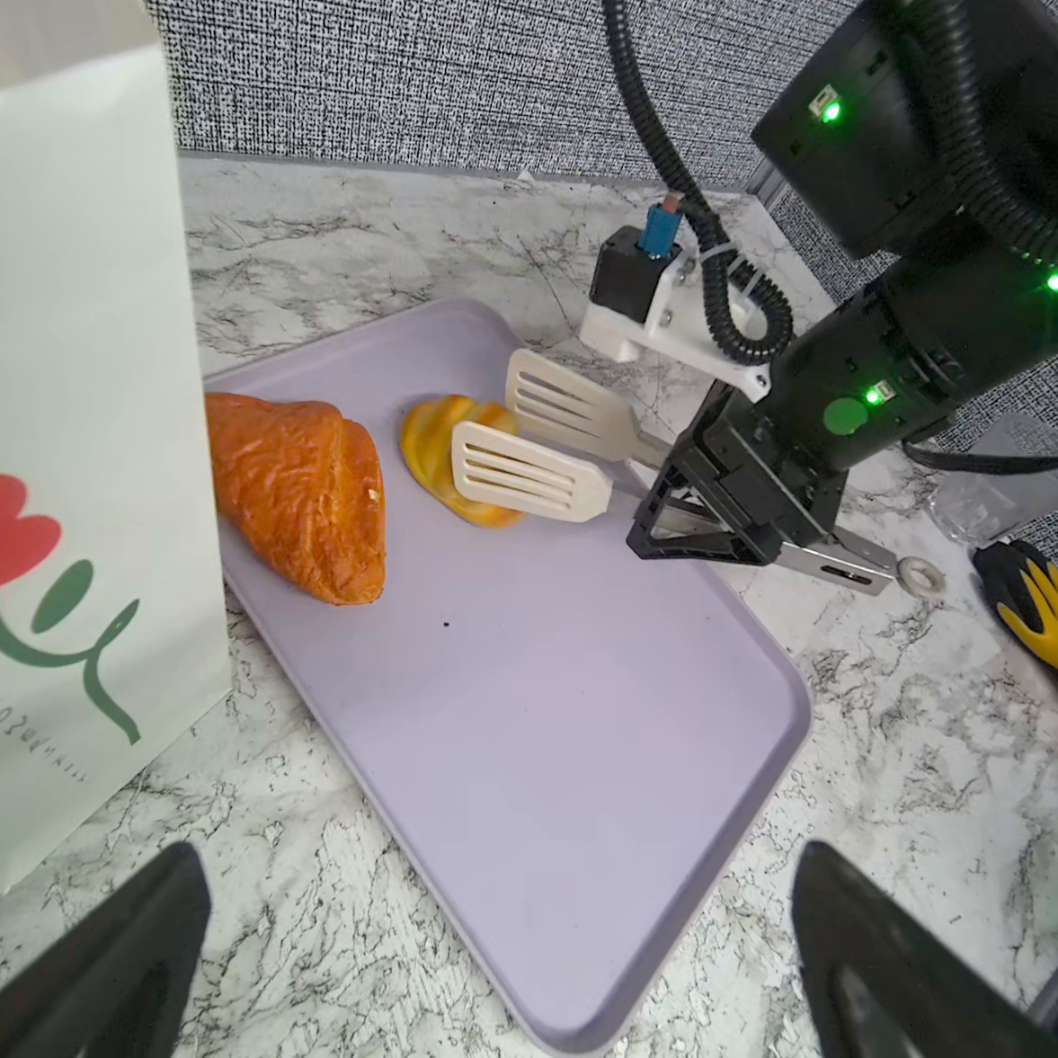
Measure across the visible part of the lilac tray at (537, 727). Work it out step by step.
Real size ≈ 38.4 cm
Edges: (306, 344), (701, 908)
Size in the image = √((701 - 306)² + (908 - 344)²) = 689 px
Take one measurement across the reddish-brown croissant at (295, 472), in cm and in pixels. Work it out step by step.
Real size ≈ 9.5 cm
Edges: (292, 402), (302, 591)
Size in the image = √((302 - 292)² + (591 - 402)²) = 189 px
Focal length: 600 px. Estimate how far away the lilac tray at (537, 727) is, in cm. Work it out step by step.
Distance from the camera = focal length · real size / size in the image = 600 · 38.4 / 689 = 33.4 cm
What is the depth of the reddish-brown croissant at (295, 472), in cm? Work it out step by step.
Distance from the camera = focal length · real size / size in the image = 600 · 9.5 / 189 = 30.2 cm
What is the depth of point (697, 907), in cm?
31.0
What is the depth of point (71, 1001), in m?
0.067
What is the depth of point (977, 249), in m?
0.196
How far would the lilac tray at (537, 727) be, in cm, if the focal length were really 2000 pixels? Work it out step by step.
Distance from the camera = focal length · real size / size in the image = 2000 · 38.4 / 689 = 111.5 cm
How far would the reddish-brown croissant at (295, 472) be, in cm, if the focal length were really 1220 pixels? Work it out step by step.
Distance from the camera = focal length · real size / size in the image = 1220 · 9.5 / 189 = 61.3 cm
